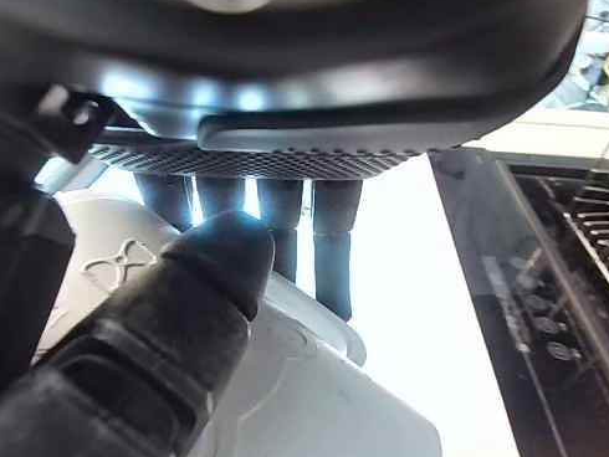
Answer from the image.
In camera coordinates, point (x=414, y=150) has a depth of 6.8 cm.
In camera coordinates, point (x=336, y=396) has a depth of 9.1 cm.
In camera coordinates, point (x=226, y=276) has a depth of 7.8 cm.
In camera coordinates, point (x=224, y=164) has a depth of 8.6 cm.
In camera coordinates, point (x=347, y=445) has a depth of 8.6 cm.
In camera coordinates, point (x=199, y=117) has a depth of 5.9 cm.
In camera coordinates, point (x=236, y=145) has a depth of 6.5 cm.
In the real scene, point (x=236, y=145) and point (x=199, y=117) are separated by 0.8 cm, point to point.
